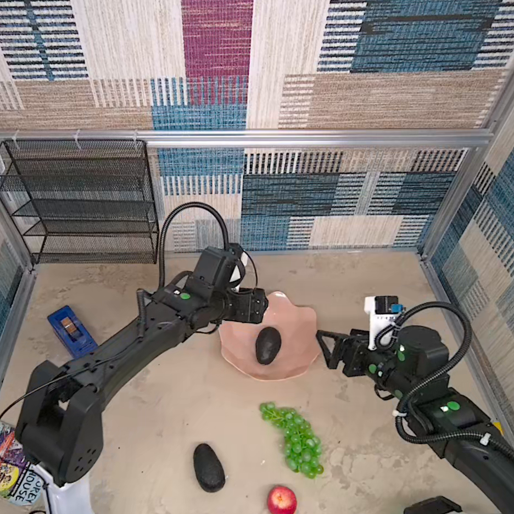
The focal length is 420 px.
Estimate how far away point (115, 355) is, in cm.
52.8
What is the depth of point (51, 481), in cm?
50.3
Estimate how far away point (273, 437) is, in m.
0.889
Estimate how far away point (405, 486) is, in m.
0.826
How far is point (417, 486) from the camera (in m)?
0.827
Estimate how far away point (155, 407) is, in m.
0.944
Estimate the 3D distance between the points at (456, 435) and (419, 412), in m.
0.054
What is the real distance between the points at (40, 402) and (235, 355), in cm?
56.4
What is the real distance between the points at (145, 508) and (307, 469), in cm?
32.3
